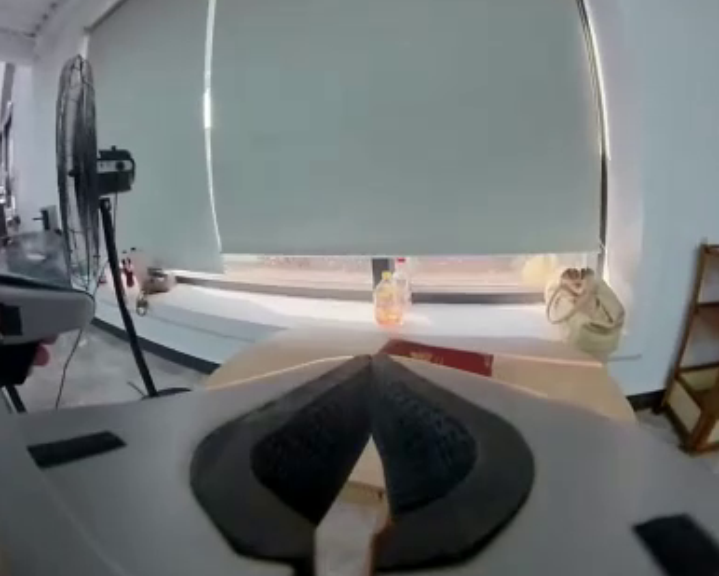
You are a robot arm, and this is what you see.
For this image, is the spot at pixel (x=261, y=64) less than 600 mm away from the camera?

no

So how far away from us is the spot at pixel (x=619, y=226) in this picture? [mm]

766 mm.

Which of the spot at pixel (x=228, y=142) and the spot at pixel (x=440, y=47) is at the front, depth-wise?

Should be the spot at pixel (x=440, y=47).

